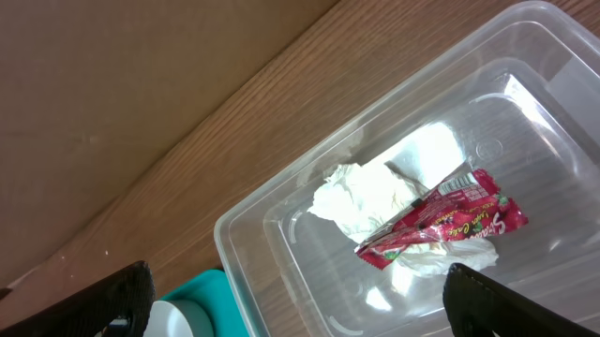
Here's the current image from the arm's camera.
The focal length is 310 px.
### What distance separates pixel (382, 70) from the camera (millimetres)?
337 mm

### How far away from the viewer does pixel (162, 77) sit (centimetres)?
35.3 cm

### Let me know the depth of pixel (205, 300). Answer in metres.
0.434 m

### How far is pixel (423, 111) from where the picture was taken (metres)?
0.298 m

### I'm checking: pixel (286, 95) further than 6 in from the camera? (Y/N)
Y

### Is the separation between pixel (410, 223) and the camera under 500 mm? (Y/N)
Y

